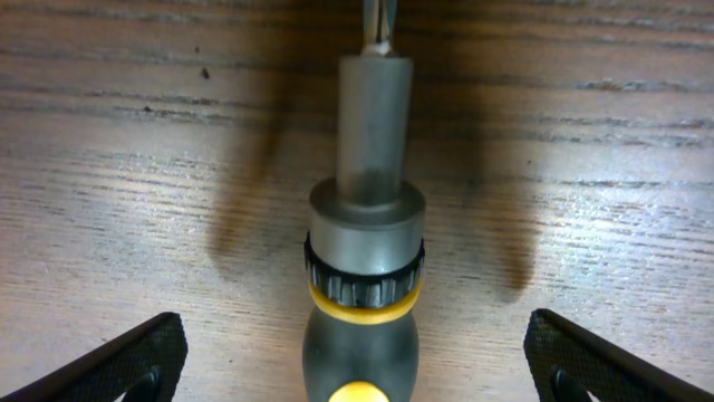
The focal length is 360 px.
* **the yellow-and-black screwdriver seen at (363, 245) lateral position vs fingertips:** 0.2 cm to the right.
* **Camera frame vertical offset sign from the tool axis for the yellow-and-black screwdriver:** Up.
